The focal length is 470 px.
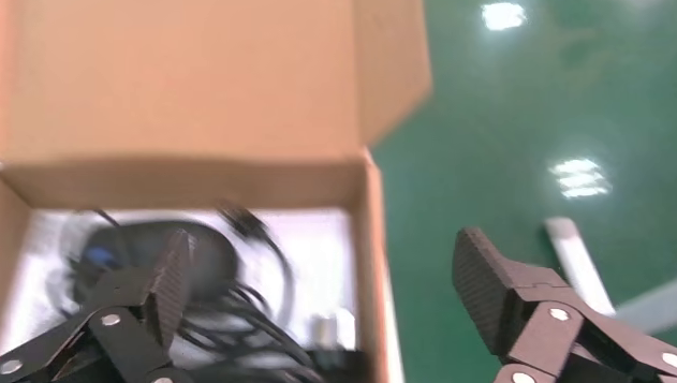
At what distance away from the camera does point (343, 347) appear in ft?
0.898

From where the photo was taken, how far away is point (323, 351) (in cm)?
25.8

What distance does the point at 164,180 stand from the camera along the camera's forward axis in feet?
0.924

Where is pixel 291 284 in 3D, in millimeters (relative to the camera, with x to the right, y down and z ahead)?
(-30, 59, 291)

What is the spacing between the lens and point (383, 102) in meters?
0.277

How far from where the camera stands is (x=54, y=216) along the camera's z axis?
29.5 centimetres

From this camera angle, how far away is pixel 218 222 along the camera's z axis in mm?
307

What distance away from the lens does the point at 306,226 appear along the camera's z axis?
31.2 centimetres

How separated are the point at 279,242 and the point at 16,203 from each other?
168 mm

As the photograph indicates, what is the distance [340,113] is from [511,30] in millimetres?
246

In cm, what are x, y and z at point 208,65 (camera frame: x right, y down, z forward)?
(-7.8, -7.5, 27.8)

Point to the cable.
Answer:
(268, 366)

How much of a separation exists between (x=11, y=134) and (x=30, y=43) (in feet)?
0.183

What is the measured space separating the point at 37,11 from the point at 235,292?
0.205 m

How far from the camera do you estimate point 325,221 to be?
0.315 metres
